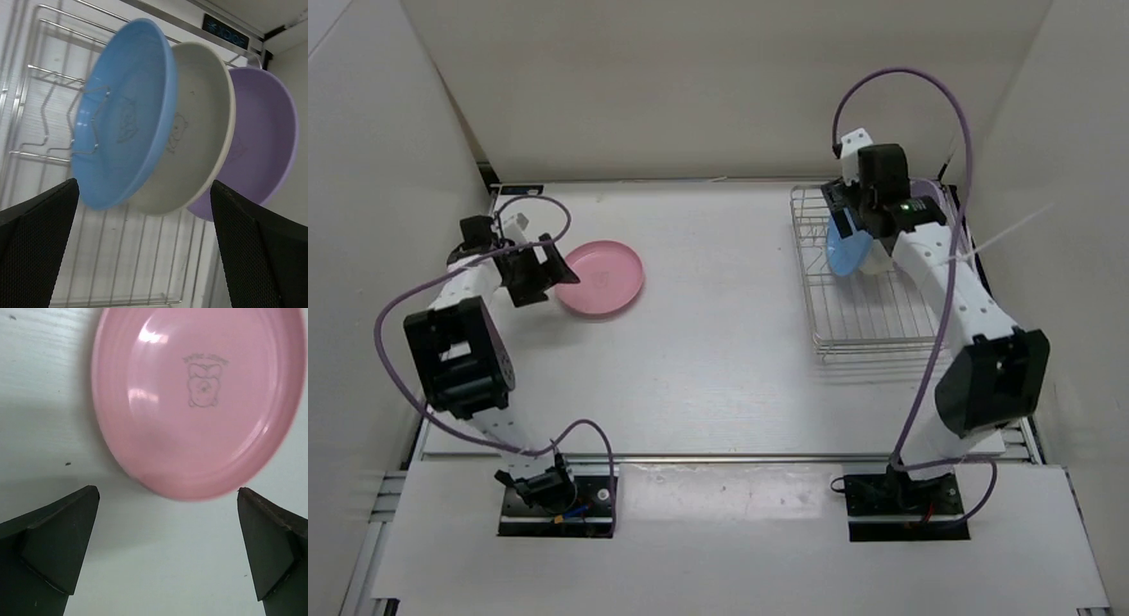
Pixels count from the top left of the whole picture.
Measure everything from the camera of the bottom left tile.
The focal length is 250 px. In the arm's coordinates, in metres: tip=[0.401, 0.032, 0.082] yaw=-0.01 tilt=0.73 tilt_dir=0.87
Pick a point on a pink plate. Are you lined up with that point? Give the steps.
Pink plate: pixel (199, 398)
Going straight down, the gripper lands at: (133, 464)
Error right in the picture ≈ 0.071 m
Error up in the picture ≈ 0.047 m
Picture right, in the arm's axes = (cos(yaw), sin(yaw)) = (cos(-0.01), sin(-0.01)) = (1.000, -0.010)
Picture up, in the arm's axes = (-sin(yaw), cos(yaw)) = (0.010, 1.000)
Move = error right · picture right + error up · picture up = 0.071 · (1.000, -0.010) + 0.047 · (0.010, 1.000) = (0.071, 0.046) m
New position = tip + move = (0.401, 0.032) + (0.071, 0.046) = (0.472, 0.078) m
Length of the move = √(0.071² + 0.046²) = 0.085 m
Lined up (within 0.02 m)? 0.085 ≥ 0.02, so no
